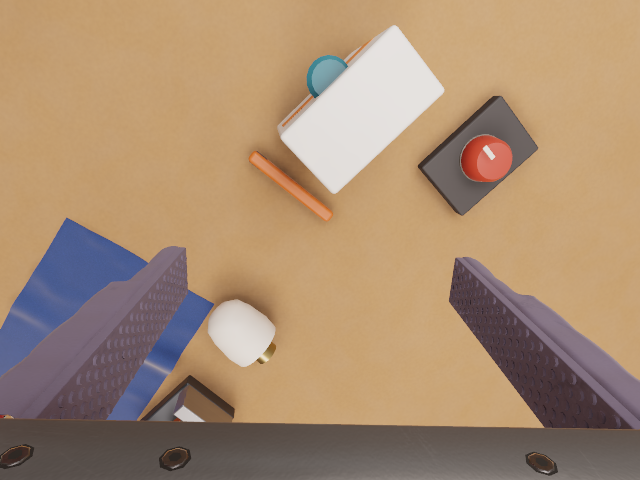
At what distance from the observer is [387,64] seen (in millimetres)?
346

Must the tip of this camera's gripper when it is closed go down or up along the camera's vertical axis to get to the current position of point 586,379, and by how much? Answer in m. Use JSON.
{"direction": "down", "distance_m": 0.020}

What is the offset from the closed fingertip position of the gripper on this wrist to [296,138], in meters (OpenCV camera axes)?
(-0.020, -0.102, 0.148)

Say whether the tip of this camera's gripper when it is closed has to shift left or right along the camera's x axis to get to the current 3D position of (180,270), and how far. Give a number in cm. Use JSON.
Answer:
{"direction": "left", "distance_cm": 6.4}

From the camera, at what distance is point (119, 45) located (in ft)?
1.57

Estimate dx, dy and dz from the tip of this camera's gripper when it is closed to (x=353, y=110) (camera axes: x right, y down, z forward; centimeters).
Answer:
(2.7, -12.5, 14.6)

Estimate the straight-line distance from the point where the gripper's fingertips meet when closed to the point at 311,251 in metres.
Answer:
0.37

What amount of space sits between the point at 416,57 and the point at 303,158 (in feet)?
0.40

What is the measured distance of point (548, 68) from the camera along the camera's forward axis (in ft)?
1.77

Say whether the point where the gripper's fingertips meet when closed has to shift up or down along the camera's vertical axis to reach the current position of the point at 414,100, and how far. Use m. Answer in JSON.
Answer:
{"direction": "up", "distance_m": 0.134}

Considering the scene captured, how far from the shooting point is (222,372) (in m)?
0.62

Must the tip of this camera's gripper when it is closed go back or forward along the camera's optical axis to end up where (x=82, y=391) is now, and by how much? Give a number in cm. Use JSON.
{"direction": "back", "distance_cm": 10.1}

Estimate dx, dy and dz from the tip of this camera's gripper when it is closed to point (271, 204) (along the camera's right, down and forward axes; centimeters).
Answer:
(-6.4, -6.3, 34.4)

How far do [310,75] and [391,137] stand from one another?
87 mm

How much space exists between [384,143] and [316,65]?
8.7cm

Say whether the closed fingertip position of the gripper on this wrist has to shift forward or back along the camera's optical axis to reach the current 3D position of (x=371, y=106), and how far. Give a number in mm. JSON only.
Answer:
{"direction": "forward", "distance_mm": 147}

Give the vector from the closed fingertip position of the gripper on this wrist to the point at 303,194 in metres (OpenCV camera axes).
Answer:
(-0.022, -0.075, 0.329)

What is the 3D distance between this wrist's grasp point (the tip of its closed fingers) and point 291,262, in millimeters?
373

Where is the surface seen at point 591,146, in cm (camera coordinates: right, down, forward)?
(36.9, -12.7, 57.8)

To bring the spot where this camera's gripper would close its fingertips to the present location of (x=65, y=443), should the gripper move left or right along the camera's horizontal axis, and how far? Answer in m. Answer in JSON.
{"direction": "left", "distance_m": 0.041}
